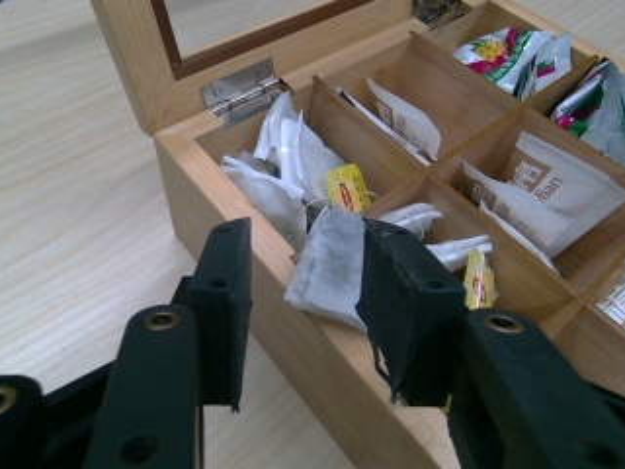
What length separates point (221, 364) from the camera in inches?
2.93

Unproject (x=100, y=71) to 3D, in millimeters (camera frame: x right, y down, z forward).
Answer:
(-155, -120, 297)

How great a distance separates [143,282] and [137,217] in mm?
42

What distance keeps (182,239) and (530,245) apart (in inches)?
6.42

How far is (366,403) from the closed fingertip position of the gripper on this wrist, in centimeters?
5.2

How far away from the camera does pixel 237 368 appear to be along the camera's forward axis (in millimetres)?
75

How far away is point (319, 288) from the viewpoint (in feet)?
0.424

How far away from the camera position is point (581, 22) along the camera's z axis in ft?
1.341

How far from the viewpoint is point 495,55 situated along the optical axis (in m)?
0.256

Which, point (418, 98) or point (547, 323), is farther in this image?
point (418, 98)

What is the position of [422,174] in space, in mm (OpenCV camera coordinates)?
(43, -24, 174)

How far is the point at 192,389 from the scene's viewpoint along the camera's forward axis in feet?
0.179

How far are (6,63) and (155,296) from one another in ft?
0.751

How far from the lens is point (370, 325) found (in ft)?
0.323

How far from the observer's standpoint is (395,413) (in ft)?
0.402

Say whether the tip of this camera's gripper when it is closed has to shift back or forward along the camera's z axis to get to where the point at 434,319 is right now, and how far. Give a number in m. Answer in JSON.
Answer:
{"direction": "back", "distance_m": 0.038}

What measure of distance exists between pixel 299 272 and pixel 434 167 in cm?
8.0

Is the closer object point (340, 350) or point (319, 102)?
point (340, 350)

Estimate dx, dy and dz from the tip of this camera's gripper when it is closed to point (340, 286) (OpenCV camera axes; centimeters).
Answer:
(0.9, 0.8, 1.6)

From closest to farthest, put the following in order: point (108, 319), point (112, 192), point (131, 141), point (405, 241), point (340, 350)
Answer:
point (405, 241), point (340, 350), point (108, 319), point (112, 192), point (131, 141)

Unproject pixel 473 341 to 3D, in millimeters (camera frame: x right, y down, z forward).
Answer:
(25, 17, 70)

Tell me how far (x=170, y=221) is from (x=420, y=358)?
0.612 ft

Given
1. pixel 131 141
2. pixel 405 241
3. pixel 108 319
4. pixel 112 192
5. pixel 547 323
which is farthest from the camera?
pixel 131 141

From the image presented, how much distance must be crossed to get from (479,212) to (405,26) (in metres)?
0.124

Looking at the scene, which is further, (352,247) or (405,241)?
(352,247)

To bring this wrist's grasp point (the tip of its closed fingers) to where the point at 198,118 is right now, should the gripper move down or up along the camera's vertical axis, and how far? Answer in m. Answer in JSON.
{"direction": "up", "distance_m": 0.057}

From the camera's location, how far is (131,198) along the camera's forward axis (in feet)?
0.784
